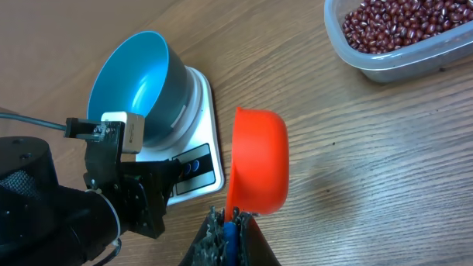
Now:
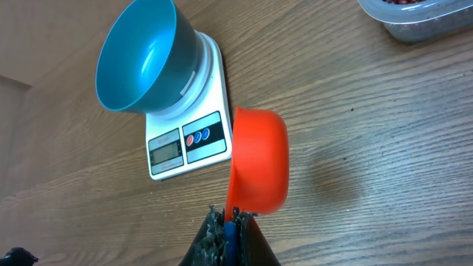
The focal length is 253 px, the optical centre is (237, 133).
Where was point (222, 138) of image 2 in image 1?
[211, 170]
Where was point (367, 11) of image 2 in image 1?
[343, 58]
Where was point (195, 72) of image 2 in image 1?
[185, 106]
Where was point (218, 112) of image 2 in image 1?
[207, 144]
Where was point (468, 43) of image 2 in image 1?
[431, 86]
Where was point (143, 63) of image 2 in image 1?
[135, 96]
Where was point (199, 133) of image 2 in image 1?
[189, 164]
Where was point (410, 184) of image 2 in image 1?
[389, 215]
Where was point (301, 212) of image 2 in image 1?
[288, 243]
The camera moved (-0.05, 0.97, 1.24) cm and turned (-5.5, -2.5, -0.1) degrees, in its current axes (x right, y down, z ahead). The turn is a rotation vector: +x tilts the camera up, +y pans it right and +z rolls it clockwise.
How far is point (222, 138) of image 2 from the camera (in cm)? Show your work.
Match in image 1: (211, 170)
Lens distortion: small
Without the rotation = (211, 170) rotated by (5.5, 2.5, 0.1) degrees = (222, 145)
Shift in y = 145 − 138 = 7 px, too small to triangulate
Depth ≈ 31.9 cm
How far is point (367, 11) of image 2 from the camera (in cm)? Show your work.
Match in image 1: (343, 58)
Lens distortion: small
Without the rotation = (343, 58) rotated by (5.5, 2.5, 0.1) degrees = (360, 29)
Shift in y = 29 − 11 = 18 px
Pixels from centre = 29 − 133 = -104 px
Depth = (focal length × move down − pixels from centre × move ahead) / shift = (253 × 0.97 − (-104) × 1.24) / 18 = (245.41 − (-128.96)) / 18 = 374.37 / 18 = 20.8 cm
